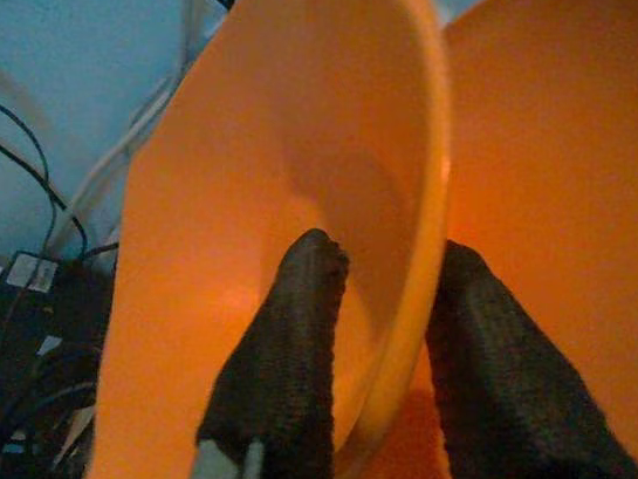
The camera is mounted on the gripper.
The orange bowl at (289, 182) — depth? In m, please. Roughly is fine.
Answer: About 0.18m from the camera.
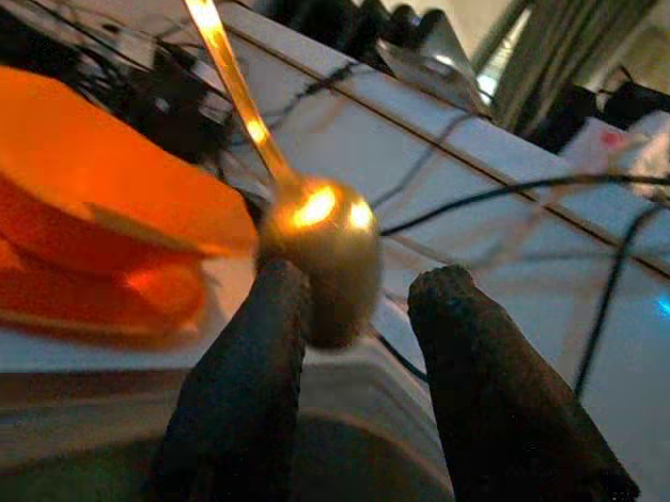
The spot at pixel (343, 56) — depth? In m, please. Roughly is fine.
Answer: About 0.51m from the camera.
